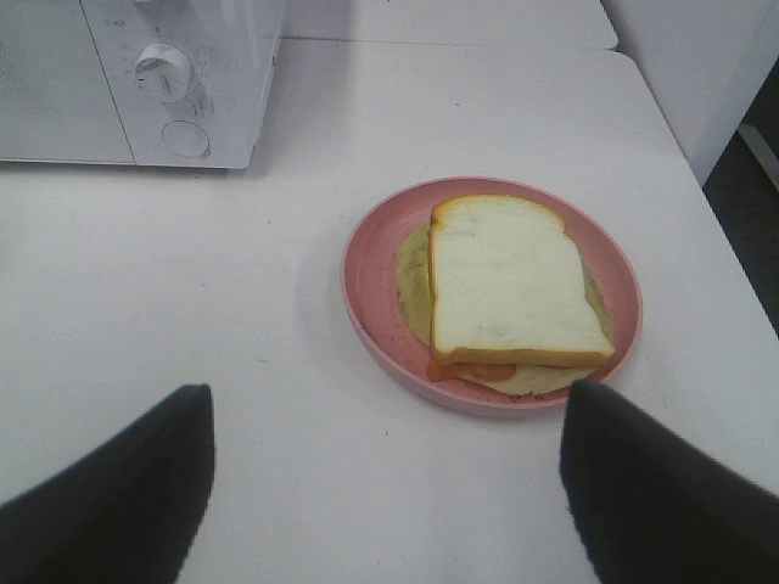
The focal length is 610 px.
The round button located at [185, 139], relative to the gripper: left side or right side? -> Left.
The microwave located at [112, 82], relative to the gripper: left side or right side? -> Left.
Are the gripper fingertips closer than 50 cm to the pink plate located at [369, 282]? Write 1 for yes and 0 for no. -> 1
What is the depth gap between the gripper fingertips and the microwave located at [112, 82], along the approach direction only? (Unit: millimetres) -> 370 mm.
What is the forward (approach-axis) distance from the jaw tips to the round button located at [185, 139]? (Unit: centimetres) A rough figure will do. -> 39 cm.
